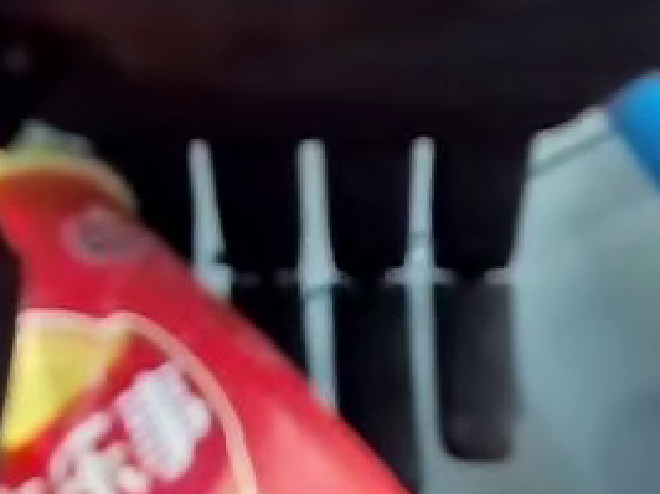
1. Check: the surface at (432, 175) nearer than 20 cm to camera? Reply YES or NO.
YES.
2. camera to the surface at (398, 346) distance pls
13.5 cm.
3. please estimate depth for the surface at (212, 482)
8.5 cm.
4. From the camera, how far is the surface at (554, 192)?
32.7 cm.
